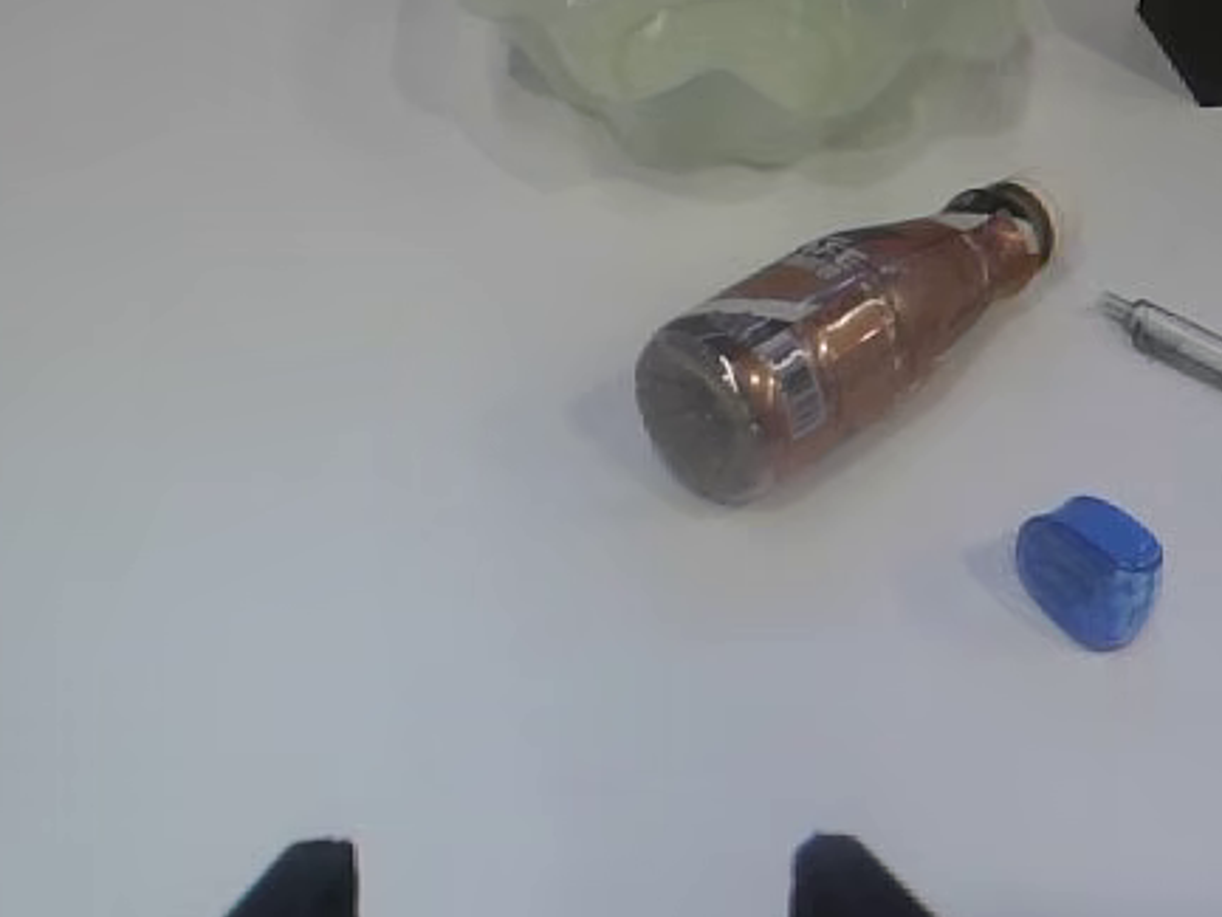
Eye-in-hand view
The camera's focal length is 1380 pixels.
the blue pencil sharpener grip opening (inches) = 1.6
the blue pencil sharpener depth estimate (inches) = 15.0
